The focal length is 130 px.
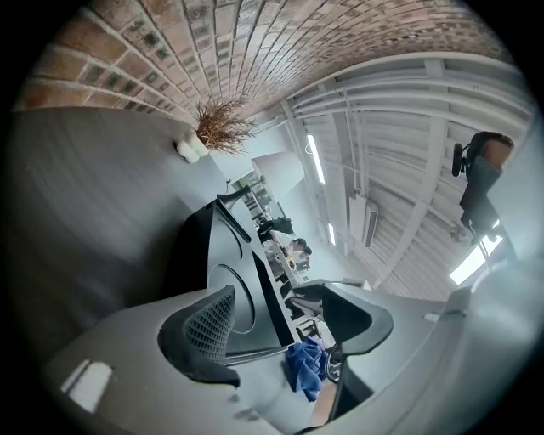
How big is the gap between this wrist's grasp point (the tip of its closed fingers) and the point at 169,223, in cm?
21.0

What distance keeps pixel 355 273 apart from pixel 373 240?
1608 mm

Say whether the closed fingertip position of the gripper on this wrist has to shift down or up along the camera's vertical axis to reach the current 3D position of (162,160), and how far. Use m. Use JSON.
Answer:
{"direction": "up", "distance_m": 0.194}

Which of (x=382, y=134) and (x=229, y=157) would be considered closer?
(x=382, y=134)

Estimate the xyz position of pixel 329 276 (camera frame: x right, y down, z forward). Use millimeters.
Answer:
(1875, 1984, 3980)

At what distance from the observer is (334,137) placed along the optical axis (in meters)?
2.042

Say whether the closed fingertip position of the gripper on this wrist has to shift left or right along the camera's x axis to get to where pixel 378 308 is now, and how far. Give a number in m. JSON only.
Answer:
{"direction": "right", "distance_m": 0.054}

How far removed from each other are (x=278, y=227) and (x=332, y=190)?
1.986 metres

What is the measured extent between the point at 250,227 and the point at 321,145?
2957 mm

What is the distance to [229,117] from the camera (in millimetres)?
320

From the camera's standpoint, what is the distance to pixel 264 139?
318.8 cm

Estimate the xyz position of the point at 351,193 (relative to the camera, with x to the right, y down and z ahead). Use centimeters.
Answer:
(181.8, -60.4, 274.1)

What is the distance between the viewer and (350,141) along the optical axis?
1856 mm

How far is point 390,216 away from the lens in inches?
80.60

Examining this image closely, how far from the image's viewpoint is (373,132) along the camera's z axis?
1506 millimetres

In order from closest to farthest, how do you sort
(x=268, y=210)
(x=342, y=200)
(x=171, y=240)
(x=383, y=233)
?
(x=171, y=240) → (x=383, y=233) → (x=342, y=200) → (x=268, y=210)

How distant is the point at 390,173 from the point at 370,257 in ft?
8.902

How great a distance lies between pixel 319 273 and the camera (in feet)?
13.374

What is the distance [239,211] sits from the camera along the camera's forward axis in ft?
2.403

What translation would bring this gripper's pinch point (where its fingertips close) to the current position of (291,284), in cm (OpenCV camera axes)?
(18.9, 72.6, 131.0)

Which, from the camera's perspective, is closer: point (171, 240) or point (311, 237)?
point (171, 240)

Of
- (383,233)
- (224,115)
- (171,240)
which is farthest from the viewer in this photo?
(383,233)

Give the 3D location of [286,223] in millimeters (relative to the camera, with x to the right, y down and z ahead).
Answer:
(239, 90, 2648)

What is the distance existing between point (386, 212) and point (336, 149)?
1652 millimetres

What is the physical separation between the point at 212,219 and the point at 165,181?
157mm

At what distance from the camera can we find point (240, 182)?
12.548 ft

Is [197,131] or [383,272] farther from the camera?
[383,272]
